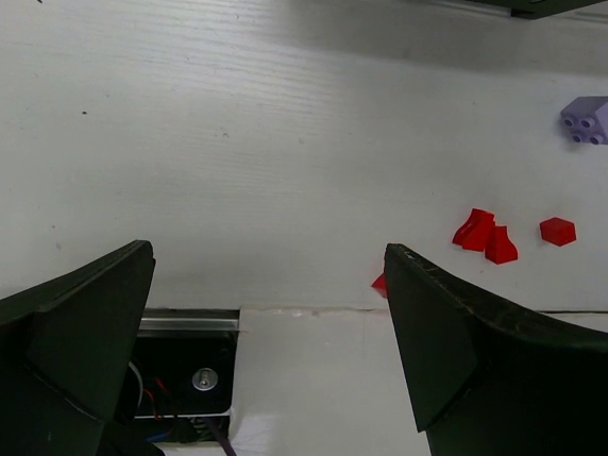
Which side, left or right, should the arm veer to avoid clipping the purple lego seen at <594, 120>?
Left.
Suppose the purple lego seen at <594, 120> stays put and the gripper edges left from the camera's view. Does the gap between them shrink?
No.
